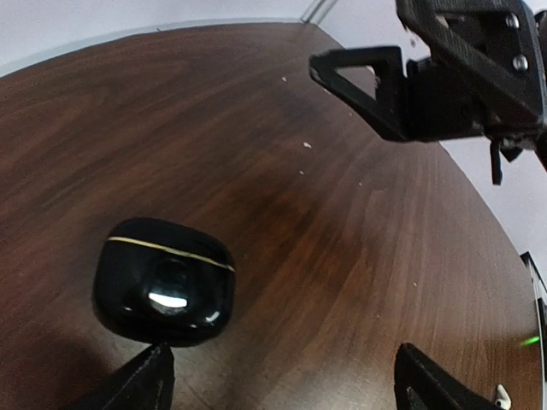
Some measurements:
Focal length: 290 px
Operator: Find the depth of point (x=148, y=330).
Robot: Point (x=148, y=330) sits 82 mm from the camera.
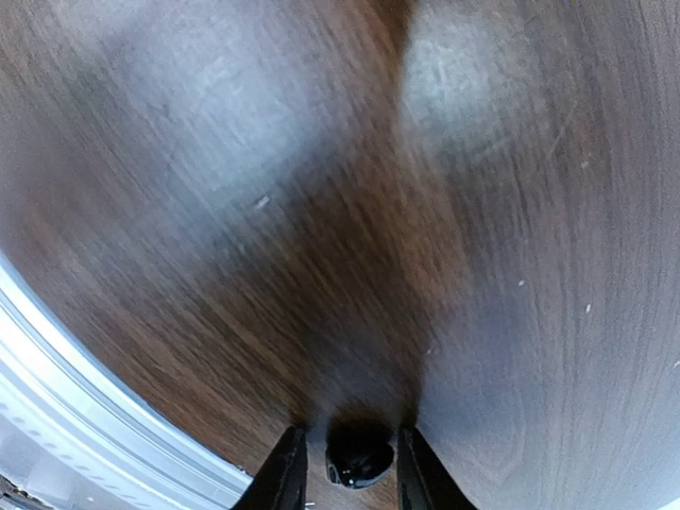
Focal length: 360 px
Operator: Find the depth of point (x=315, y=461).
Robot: Point (x=315, y=461) sits 103 mm from the camera.
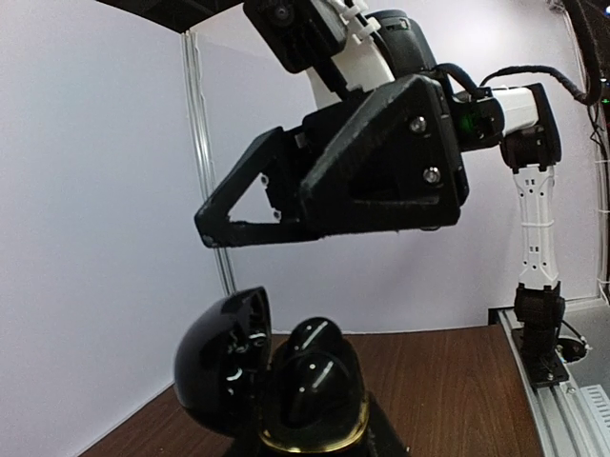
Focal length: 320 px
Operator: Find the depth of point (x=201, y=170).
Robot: Point (x=201, y=170) sits 872 mm from the camera.
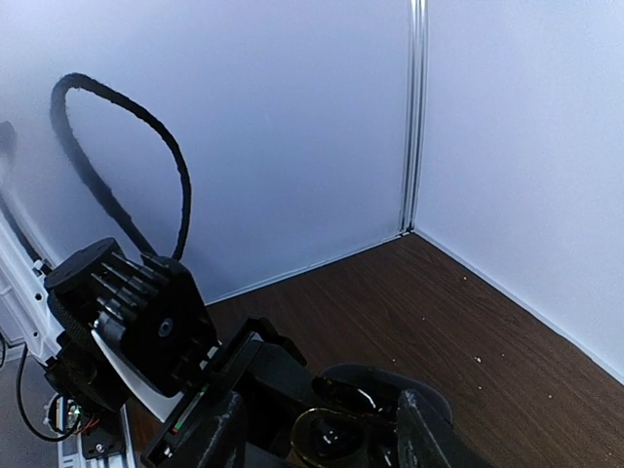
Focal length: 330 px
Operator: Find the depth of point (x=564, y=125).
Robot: Point (x=564, y=125) sits 420 mm from the camera.
